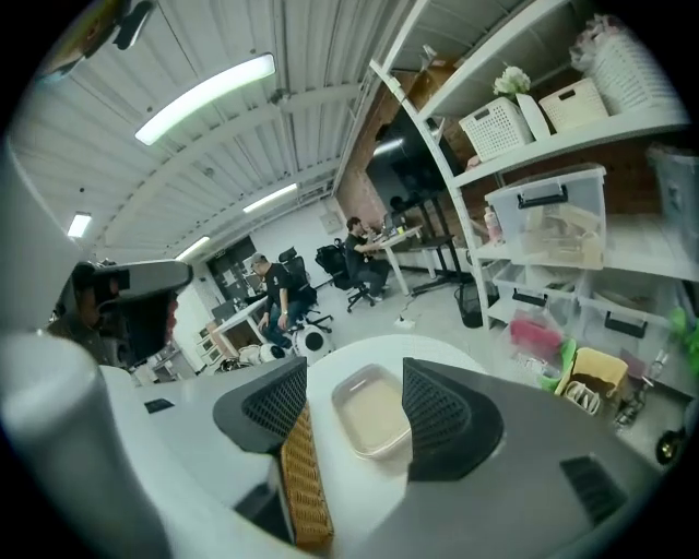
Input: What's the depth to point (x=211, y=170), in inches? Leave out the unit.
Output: 69.4
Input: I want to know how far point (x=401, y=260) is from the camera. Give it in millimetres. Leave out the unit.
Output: 3047
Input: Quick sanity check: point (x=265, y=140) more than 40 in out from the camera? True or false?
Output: true
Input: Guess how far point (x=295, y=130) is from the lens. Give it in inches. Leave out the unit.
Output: 77.2
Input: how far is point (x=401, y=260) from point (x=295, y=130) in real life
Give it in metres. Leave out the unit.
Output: 2.846
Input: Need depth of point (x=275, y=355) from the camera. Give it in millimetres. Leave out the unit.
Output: 1525
